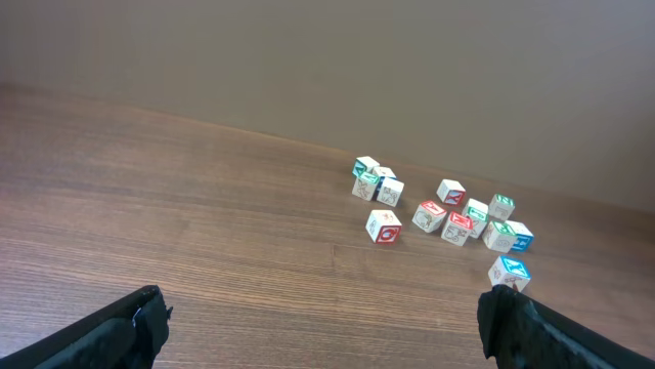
Check whether the width of the red-marked cube near <384, 224> is under 1 inch. (Y/N) N
depth of the blue-marked cube near <508, 272>
(in inches) 15.0 inches
